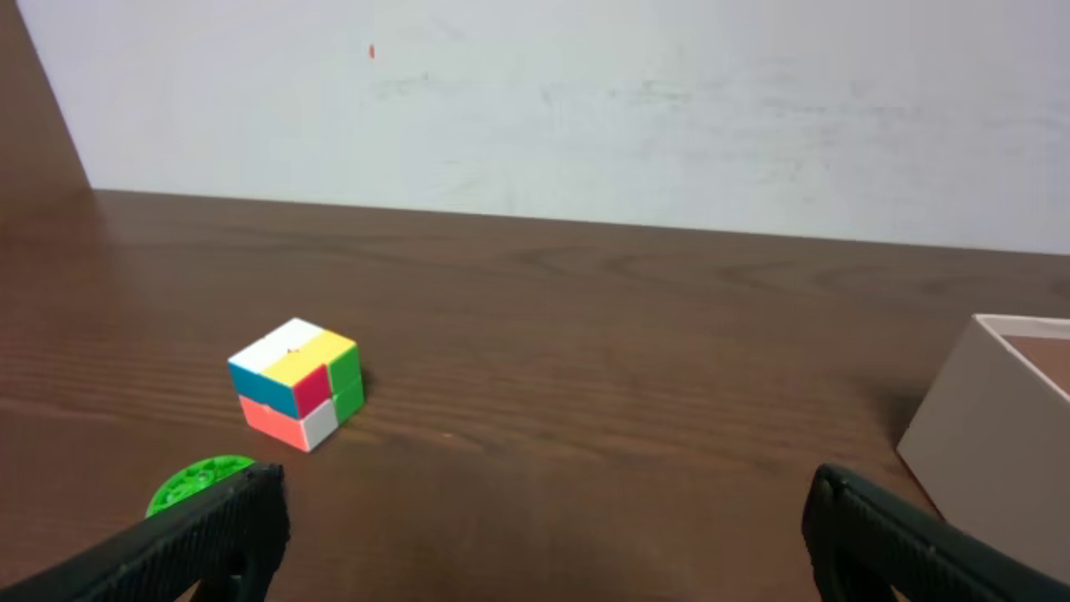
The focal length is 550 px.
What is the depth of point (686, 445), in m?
0.333
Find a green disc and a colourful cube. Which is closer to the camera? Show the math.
Green disc: pixel (203, 470), depth ≈ 26.4 cm
Colourful cube: pixel (295, 370), depth ≈ 29.2 cm
Comparison: 26.4 < 29.2
Closer: green disc
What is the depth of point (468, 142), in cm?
56.8
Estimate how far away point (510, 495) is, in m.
0.295
